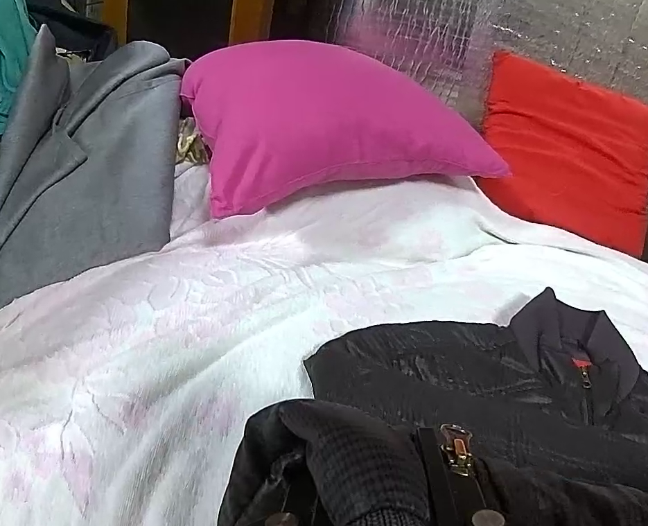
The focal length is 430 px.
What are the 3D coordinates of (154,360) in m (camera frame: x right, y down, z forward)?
(-0.158, 0.084, 0.362)

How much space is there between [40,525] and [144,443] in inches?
4.59

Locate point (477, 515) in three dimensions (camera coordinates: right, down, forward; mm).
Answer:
(28, 46, 64)

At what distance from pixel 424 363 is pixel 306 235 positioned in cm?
25.8

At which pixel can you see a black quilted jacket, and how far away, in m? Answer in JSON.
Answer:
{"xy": [522, 390], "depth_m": 0.347}

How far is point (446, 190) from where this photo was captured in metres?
0.59

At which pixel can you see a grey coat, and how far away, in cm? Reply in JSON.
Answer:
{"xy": [79, 168], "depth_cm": 48.4}

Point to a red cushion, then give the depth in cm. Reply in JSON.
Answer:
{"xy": [571, 154], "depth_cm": 72.4}

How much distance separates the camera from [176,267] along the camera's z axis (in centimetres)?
48.8

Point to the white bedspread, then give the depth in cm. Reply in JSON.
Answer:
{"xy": [100, 383], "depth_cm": 33.7}

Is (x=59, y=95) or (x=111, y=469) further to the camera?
(x=59, y=95)

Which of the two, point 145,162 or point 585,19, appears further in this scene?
point 585,19

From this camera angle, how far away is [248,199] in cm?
43.9

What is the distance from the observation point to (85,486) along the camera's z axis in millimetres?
257

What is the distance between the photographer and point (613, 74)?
0.73 m

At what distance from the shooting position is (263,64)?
1.632ft

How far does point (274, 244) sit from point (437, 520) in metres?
0.50

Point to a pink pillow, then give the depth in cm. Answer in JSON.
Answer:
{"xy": [321, 120], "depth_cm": 44.9}

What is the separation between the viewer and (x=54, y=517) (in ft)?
0.76

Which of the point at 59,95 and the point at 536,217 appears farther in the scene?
the point at 536,217

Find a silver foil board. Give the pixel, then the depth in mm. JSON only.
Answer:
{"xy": [502, 9], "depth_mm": 745}

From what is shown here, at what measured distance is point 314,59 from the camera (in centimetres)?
52.3

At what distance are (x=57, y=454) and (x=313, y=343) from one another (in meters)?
0.26
